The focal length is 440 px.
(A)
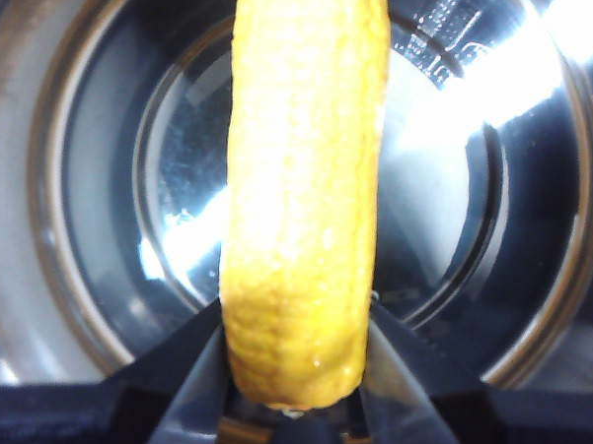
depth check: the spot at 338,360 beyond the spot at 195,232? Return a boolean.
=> False
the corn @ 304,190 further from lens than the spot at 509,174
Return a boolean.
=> False
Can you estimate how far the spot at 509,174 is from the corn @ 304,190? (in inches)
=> 4.2
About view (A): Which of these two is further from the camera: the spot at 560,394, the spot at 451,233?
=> spot at 451,233
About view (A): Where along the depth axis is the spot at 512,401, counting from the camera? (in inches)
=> 3.1
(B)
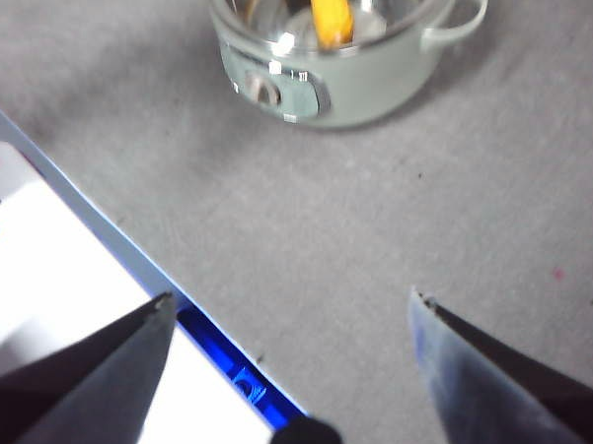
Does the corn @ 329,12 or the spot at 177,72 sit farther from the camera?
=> spot at 177,72
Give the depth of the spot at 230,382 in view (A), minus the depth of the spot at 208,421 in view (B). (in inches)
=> -11.3
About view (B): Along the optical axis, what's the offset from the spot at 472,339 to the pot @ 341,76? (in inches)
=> 11.4
